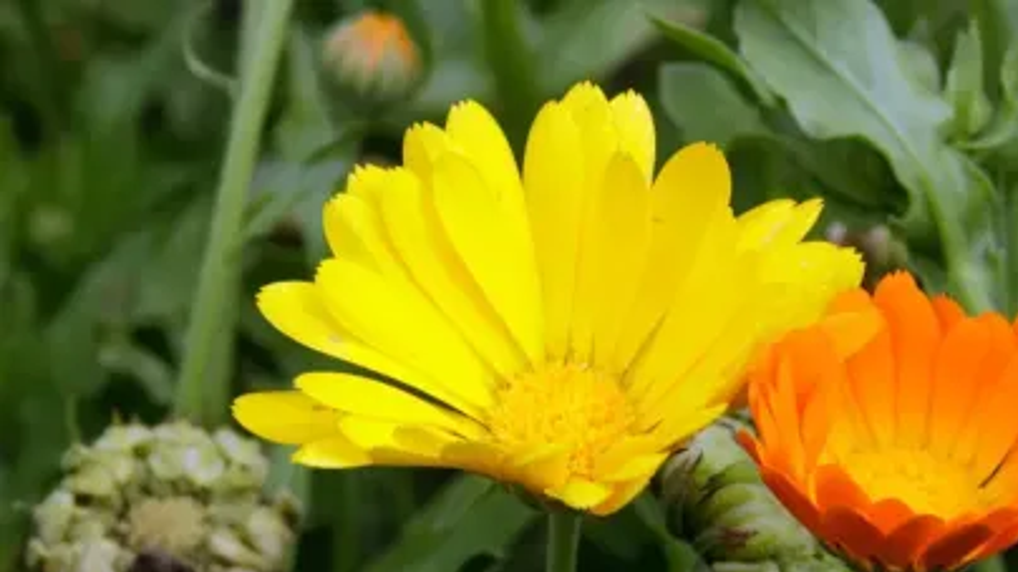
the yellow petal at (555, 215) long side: 25mm
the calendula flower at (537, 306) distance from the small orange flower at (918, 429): 41mm
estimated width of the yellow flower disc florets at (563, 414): 14mm
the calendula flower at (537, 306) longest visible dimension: 63mm
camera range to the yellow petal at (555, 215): 300mm
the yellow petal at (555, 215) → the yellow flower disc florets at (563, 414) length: 21mm
